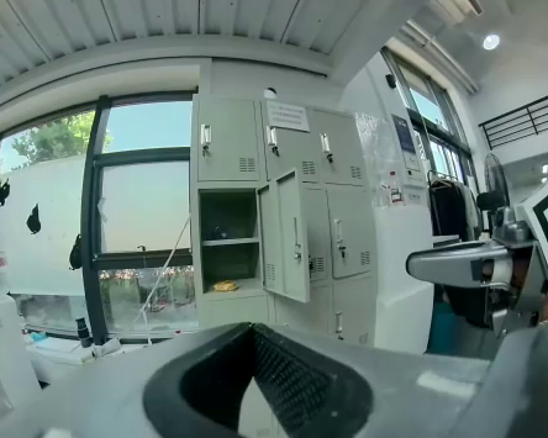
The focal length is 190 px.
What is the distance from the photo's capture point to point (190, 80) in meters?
1.355

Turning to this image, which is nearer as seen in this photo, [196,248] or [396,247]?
[196,248]

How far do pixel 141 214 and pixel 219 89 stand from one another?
1132mm

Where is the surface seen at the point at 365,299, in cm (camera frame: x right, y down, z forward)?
(48.6, 40.7, 88.2)

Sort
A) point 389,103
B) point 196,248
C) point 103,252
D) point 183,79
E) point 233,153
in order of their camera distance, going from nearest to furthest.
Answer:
point 196,248 < point 233,153 < point 103,252 < point 183,79 < point 389,103

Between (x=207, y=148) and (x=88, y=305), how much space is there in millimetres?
1469

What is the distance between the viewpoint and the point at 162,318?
53.71 inches

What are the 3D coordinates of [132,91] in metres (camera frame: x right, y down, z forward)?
(-1.252, -1.211, 1.251)

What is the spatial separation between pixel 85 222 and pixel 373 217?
1.938 meters

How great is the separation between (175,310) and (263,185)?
1.442 m

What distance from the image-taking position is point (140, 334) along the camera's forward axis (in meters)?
1.089

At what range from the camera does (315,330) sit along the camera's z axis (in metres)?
0.770

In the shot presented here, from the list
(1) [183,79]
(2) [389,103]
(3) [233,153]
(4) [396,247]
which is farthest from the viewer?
(2) [389,103]

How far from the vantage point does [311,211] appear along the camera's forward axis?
827mm

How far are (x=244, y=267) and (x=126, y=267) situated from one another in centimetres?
90.9

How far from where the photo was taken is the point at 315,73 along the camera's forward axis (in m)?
1.562

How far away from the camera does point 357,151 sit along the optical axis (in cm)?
97.9

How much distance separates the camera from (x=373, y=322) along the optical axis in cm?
88.6

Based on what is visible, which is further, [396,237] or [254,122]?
[396,237]

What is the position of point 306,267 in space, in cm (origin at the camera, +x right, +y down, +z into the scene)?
(9.8, 14.2, 54.0)

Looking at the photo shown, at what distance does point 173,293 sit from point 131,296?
0.363 metres

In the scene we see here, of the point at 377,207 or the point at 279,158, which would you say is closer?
the point at 279,158

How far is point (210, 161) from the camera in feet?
2.359
